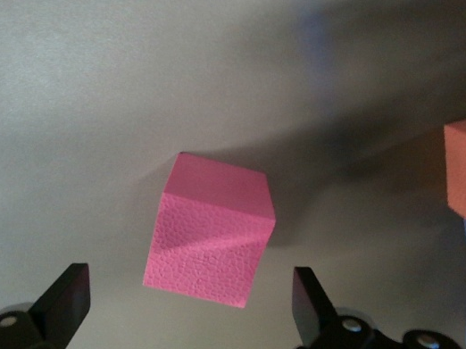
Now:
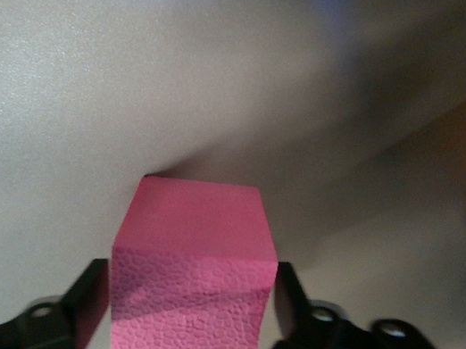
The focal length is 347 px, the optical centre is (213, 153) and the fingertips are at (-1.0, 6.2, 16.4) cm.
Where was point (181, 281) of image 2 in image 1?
[206, 225]
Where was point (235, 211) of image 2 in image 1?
[247, 186]
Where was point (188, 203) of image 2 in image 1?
[213, 175]
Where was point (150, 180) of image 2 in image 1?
[185, 156]
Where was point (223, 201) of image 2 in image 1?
[239, 177]
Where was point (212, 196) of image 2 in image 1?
[231, 173]
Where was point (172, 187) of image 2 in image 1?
[202, 163]
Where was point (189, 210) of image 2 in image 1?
[214, 180]
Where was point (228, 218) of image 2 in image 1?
[242, 188]
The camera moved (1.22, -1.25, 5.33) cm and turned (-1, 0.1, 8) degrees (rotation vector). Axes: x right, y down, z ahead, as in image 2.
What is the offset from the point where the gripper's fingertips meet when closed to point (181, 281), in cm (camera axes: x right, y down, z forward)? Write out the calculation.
Match in image 1: (206, 225)
Lens distortion: small
With the camera's turn undone = (206, 225) rotated by (1, -0.1, -8) degrees = (215, 219)
Disparity in y = 219 − 281 = -62 px
Pixels from centre = 219 − 153 = 66 px
Depth = (focal length × move down − pixels from centre × move ahead) / disparity = (347 × (-1.25) − 66 × 5.33) / (-62) = (-433.75 − 351.78) / (-62) = -785.53 / (-62) = 12.7 cm
Right of the camera = (x − centre x) × depth / focal length = (181 − 213) × 12.7 / 347 = -1.2 cm
Down from the camera = (y − centre y) × depth / focal length = (281 − 153) × 12.7 / 347 = 4.7 cm
Offset = (right, down, depth) − fingertips = (-1.2, 4.7, 12.7) − (-1.0, 6.2, 16.4) = (-0.2, -1.5, -3.7) cm
Would the fingertips close on that exact spot? no
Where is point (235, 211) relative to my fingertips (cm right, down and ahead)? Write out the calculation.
Match in image 1: (247, 186)
Lens distortion: small
With the camera's turn undone = (247, 186) rotated by (1, -0.1, -8) degrees = (250, 175)
Disparity in y = 175 − 211 = -36 px
Pixels from centre = 175 − 153 = 22 px
Depth = (focal length × move down − pixels from centre × move ahead) / disparity = (347 × (-1.25) − 22 × 5.33) / (-36) = (-433.75 − 117.26) / (-36) = -551.01 / (-36) = 15.3 cm
Right of the camera = (x − centre x) × depth / focal length = (235 − 213) × 15.3 / 347 = 1.0 cm
Down from the camera = (y − centre y) × depth / focal length = (211 − 153) × 15.3 / 347 = 2.6 cm
Offset = (right, down, depth) − fingertips = (1.0, 2.6, 15.3) − (-1.0, 6.2, 16.4) = (2.0, -3.6, -1.1) cm
Would the fingertips close on that exact spot? no
